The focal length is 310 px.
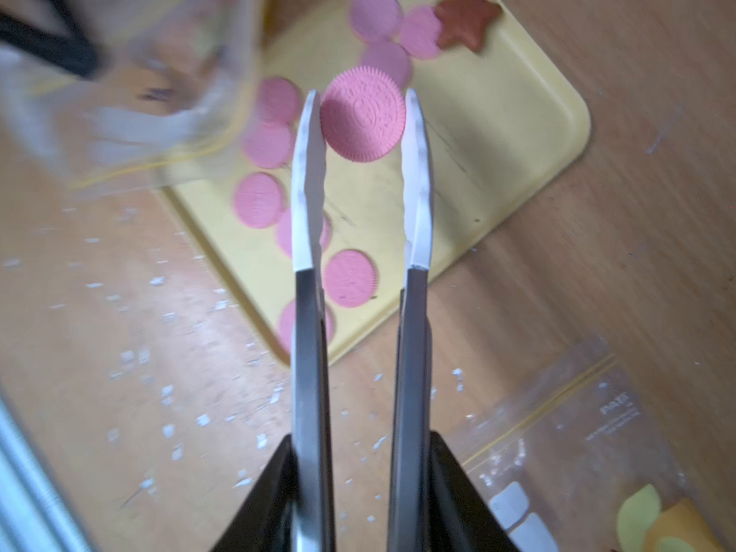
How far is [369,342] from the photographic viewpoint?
0.25 metres

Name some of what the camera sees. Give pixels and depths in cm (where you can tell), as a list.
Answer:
- pale yellow plastic tray [503, 119]: 25.7 cm
- round pink cookie [363, 115]

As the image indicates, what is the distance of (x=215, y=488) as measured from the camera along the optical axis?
0.778ft

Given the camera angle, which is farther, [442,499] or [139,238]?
[139,238]

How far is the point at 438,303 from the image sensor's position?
249mm

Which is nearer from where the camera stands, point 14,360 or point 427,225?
point 427,225

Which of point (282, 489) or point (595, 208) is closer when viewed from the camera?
point (282, 489)

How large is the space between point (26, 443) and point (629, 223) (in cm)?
50.9

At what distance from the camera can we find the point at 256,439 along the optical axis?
0.24m

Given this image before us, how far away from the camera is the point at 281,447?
0.279ft

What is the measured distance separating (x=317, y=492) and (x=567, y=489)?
25.5 centimetres

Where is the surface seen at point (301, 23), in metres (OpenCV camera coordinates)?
(-0.057, -0.200, 0.258)

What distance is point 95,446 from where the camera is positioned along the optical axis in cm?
23.8

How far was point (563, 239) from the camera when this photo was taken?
0.831 ft

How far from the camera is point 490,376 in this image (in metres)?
0.25

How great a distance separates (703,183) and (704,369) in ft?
0.45

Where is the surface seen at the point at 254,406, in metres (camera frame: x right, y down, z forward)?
(-0.090, 0.096, 0.242)

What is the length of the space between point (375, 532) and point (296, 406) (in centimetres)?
22.1
